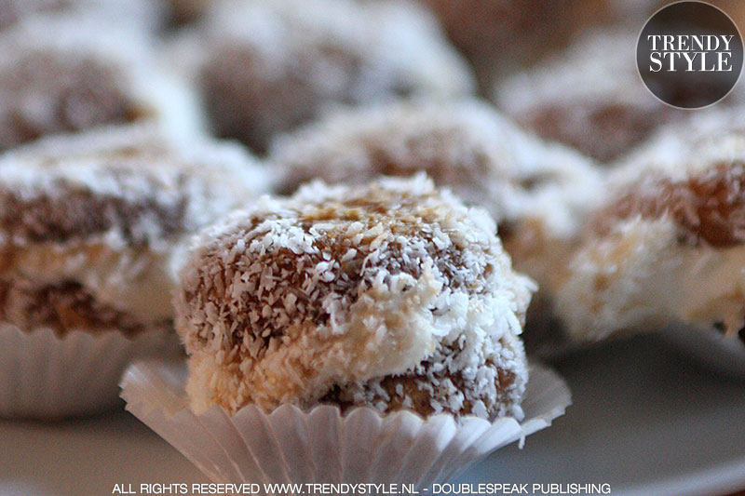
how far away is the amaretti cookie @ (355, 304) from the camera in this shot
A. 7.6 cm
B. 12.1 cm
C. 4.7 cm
B.
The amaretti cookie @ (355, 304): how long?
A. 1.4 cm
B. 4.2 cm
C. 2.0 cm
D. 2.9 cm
B.
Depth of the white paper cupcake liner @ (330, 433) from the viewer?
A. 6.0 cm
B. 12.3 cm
B.
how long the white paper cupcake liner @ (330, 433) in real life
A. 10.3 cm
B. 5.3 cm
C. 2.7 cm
B.
